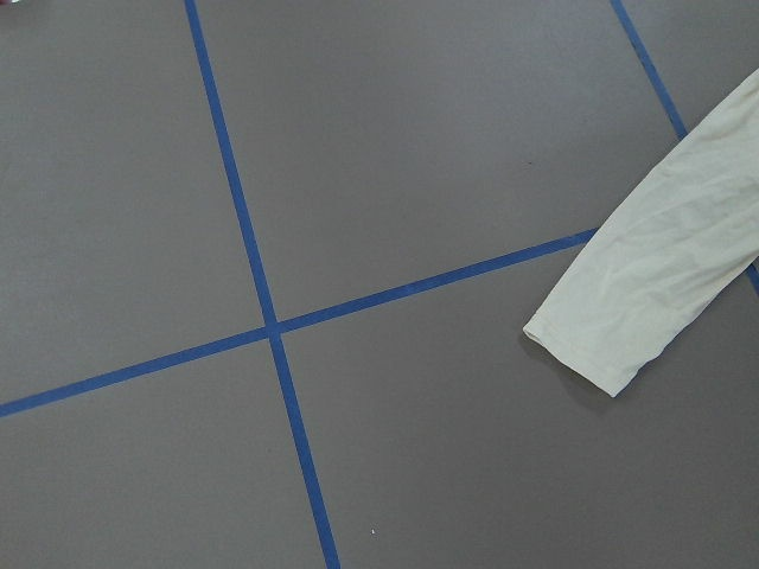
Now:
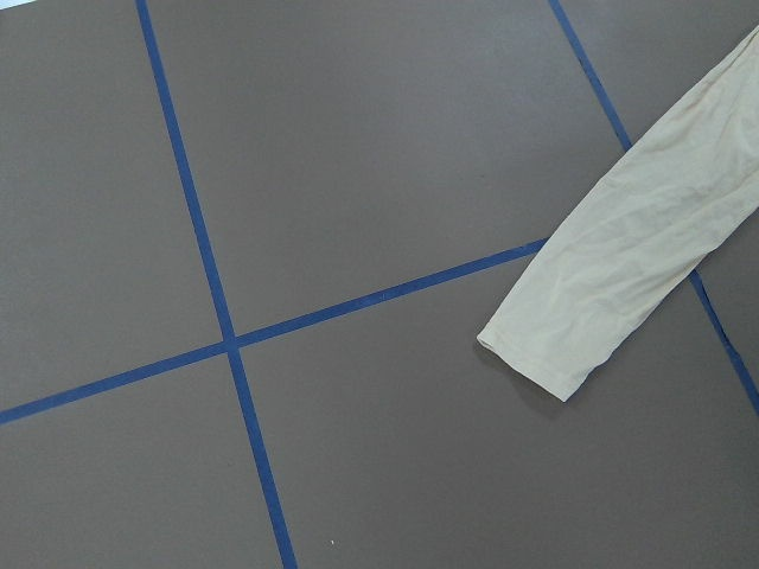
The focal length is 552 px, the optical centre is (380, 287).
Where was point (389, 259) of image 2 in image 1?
[433, 246]
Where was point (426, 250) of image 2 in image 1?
[471, 239]
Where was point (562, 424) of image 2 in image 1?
[610, 420]
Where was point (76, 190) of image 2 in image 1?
[121, 173]
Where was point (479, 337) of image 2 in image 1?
[525, 328]
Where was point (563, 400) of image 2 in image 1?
[613, 395]
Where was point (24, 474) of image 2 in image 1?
[68, 454]
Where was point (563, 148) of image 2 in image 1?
[615, 136]
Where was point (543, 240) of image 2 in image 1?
[592, 230]
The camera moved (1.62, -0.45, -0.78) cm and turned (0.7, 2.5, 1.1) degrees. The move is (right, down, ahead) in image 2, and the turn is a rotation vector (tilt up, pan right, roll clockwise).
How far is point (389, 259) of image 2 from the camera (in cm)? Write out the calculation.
In image 1: (433, 246)
Lens distortion: small
With the camera's turn undone = (433, 246) rotated by (-0.7, -2.5, -1.1) degrees = (408, 252)
Shift in x = 408 - 389 = 19 px
Pixels from centre = 408 - 380 = 28 px
Depth = (focal length * move right - pixels from centre * move ahead) / shift = (552 * 1.62 - 28 * (-0.78)) / 19 = (894.24 - (-21.84)) / 19 = 916.08 / 19 = 48.2 cm
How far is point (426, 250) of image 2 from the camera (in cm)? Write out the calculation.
In image 1: (471, 239)
Lens distortion: small
With the camera's turn undone = (471, 239) rotated by (-0.7, -2.5, -1.1) degrees = (445, 245)
Shift in x = 445 - 426 = 19 px
Pixels from centre = 445 - 380 = 65 px
Depth = (focal length * move right - pixels from centre * move ahead) / shift = (552 * 1.62 - 65 * (-0.78)) / 19 = (894.24 - (-50.7)) / 19 = 944.94 / 19 = 49.7 cm
